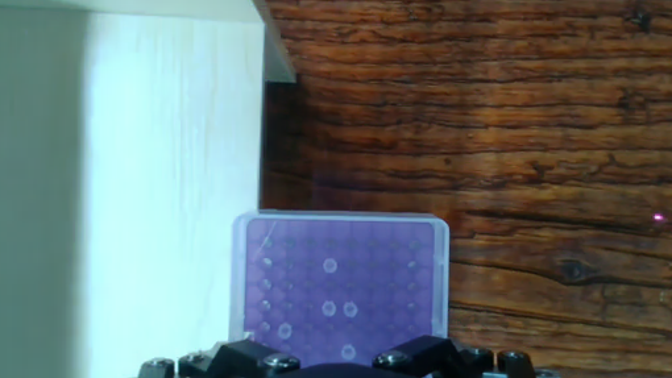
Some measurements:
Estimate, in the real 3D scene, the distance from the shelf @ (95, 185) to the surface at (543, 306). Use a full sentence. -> Measured in 3D, the distance from the shelf @ (95, 185) to the surface at (543, 306) is 44.0 centimeters.
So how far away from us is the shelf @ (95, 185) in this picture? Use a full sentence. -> The picture puts the shelf @ (95, 185) at a depth of 31.1 centimeters.
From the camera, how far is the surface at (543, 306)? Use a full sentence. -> Relative to the camera, the surface at (543, 306) sits at a depth of 58.1 centimeters.
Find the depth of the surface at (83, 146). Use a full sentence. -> The depth of the surface at (83, 146) is 31.0 centimeters.
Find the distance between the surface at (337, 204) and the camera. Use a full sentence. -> From the lens, the surface at (337, 204) is about 57.7 centimeters away.
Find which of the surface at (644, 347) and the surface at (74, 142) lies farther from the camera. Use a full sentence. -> Seen from the camera, of the surface at (644, 347) and the surface at (74, 142) the further one is the surface at (644, 347).
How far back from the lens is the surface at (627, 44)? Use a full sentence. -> The surface at (627, 44) is at a depth of 56.7 centimeters.
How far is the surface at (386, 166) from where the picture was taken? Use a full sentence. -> The surface at (386, 166) sits 57.4 centimeters from the camera.
